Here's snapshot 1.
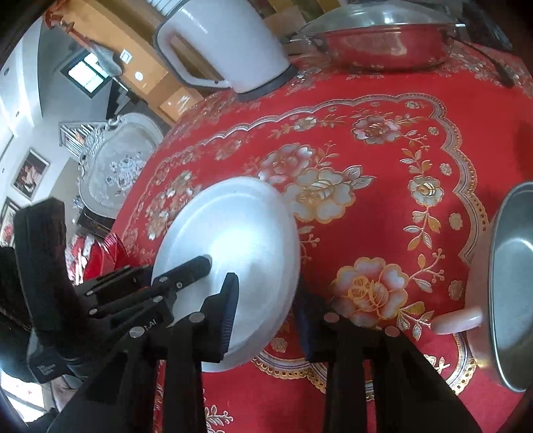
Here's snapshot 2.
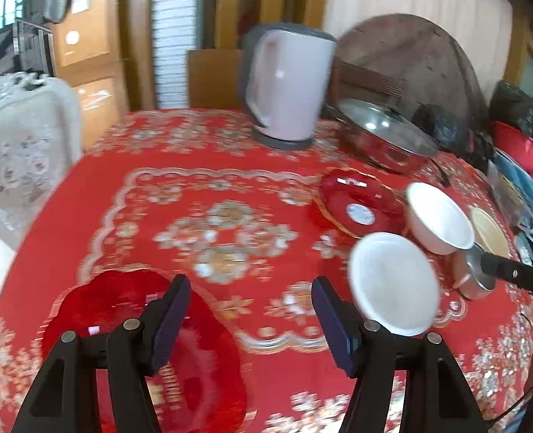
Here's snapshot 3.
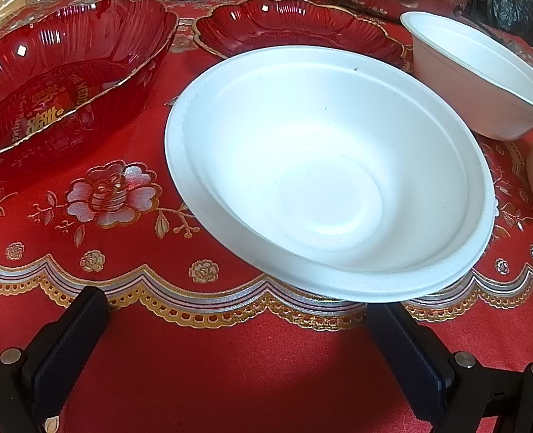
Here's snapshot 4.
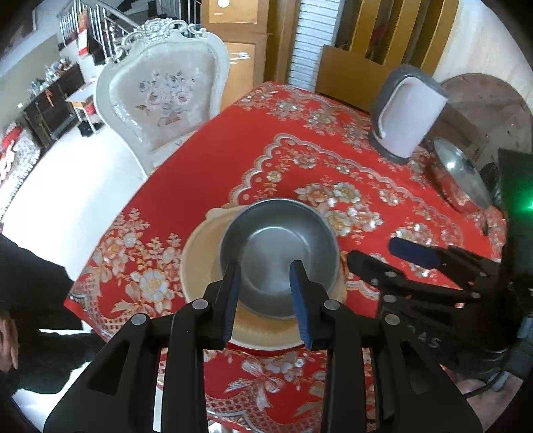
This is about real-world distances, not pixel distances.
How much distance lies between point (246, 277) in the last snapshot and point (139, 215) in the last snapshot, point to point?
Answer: Around 24.4 cm
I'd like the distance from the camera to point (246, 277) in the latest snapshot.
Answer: Around 19.1 cm
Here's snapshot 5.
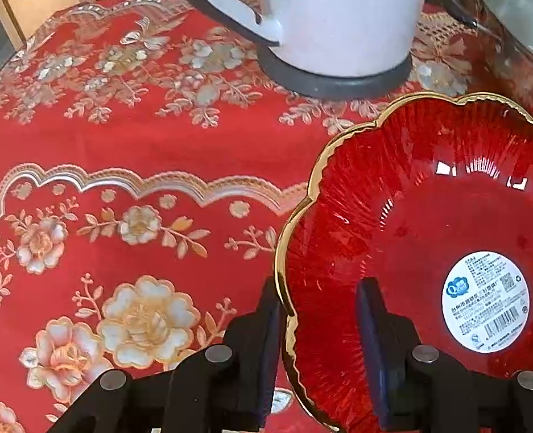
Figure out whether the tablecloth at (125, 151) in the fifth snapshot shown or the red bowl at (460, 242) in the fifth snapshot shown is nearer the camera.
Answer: The red bowl
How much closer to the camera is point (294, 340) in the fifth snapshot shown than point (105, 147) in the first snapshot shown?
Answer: 53.7 cm
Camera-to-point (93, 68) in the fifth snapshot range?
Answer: Around 31.1 cm
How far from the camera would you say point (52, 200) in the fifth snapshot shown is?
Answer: Around 23.6 cm
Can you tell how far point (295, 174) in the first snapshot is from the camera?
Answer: Around 18.3 cm
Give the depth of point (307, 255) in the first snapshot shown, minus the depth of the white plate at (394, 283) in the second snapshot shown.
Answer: -12.0 cm
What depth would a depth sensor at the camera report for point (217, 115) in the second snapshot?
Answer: Around 53.1 cm
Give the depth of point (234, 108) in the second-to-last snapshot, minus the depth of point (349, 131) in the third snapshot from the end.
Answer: 34.2 cm
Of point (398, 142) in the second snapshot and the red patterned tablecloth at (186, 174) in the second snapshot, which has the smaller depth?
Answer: The red patterned tablecloth at (186, 174) in the second snapshot
